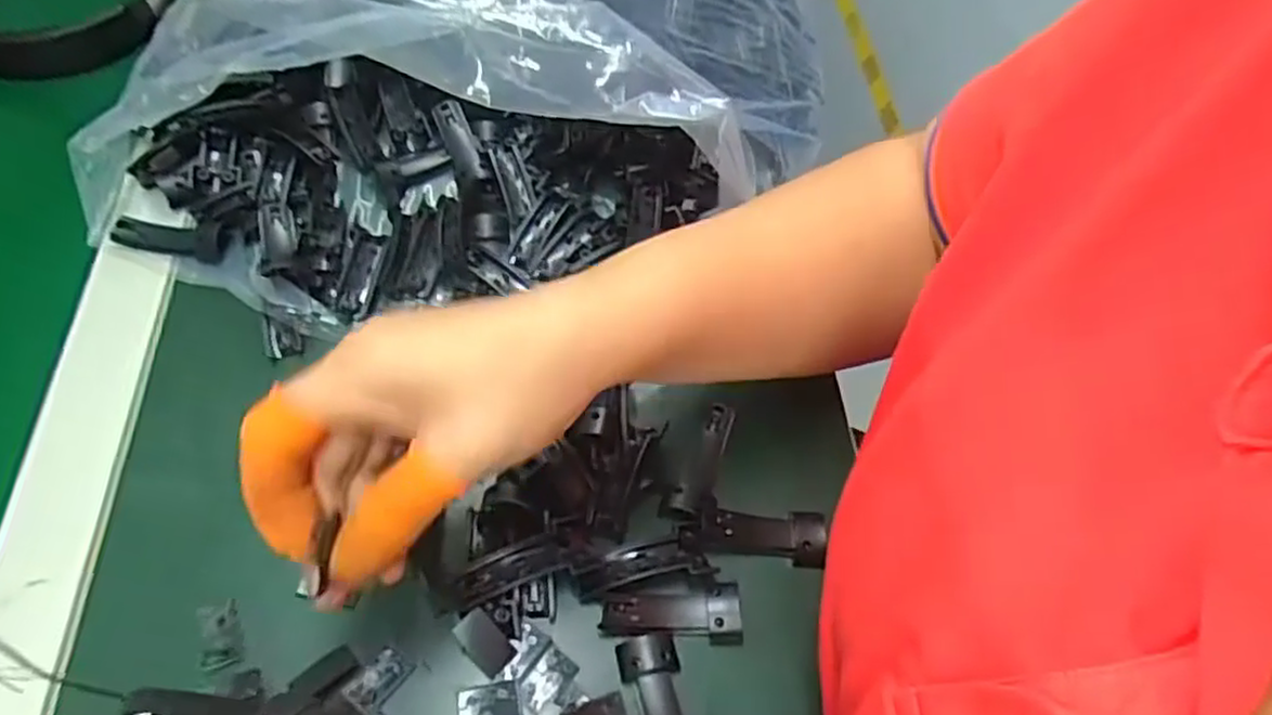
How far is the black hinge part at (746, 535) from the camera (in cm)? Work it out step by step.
Endpoints: (685, 528), (827, 541)
Actual span ≈ 6.5 cm
Span in pixels = sqrt((827 - 685)^2 + (541 - 528)^2) = 143 px
Focal length ≈ 790 px
Depth = focal length * actual span / span in pixels = 790 * 6.5 / 143 = 35.9 cm
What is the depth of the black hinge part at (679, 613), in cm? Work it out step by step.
Endpoints: (602, 613), (741, 613)
Actual span ≈ 6.1 cm
Span in pixels = 741 - 602 = 139 px
Depth = focal length * actual span / span in pixels = 790 * 6.1 / 139 = 34.7 cm
